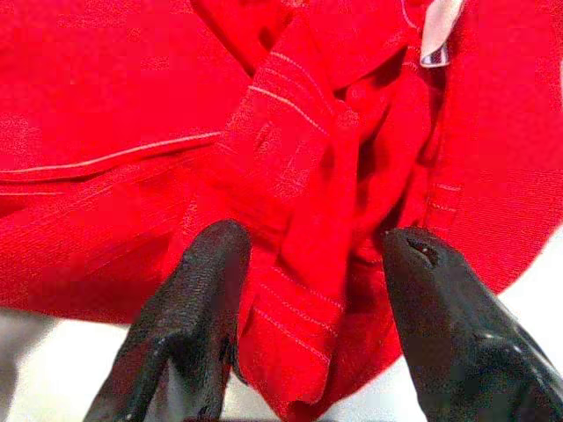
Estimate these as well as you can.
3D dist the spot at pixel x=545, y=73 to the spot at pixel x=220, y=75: 0.099 metres
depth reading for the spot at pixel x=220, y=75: 0.122 metres
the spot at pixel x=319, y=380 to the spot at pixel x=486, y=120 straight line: 0.090 metres
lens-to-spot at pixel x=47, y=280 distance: 0.110 metres
